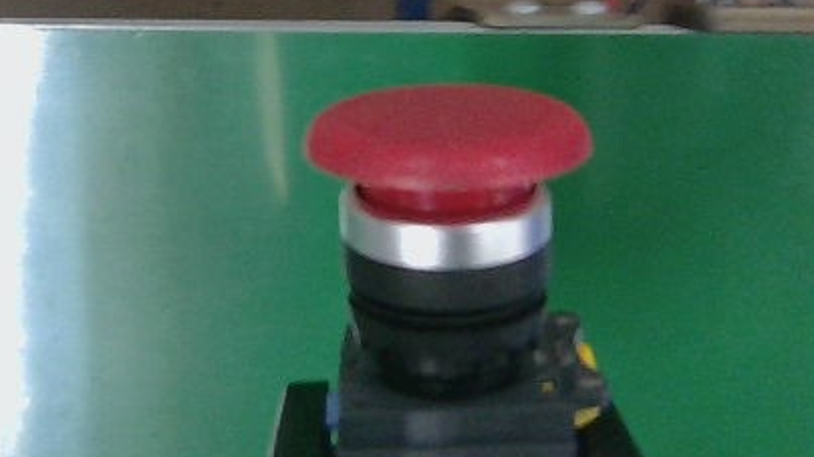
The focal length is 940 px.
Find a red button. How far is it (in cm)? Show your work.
Pixel: (446, 149)
Opposite edges: (309, 154), (589, 154)
Apparent size = 589 - 309 = 280 px
Physical size ≈ 4.1 cm
Depth = focal length × physical size / apparent size = 940 × 4.1 / 280 = 13.8 cm
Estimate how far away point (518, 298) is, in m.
0.14
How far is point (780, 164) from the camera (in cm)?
20.1
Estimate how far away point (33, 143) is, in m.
0.20
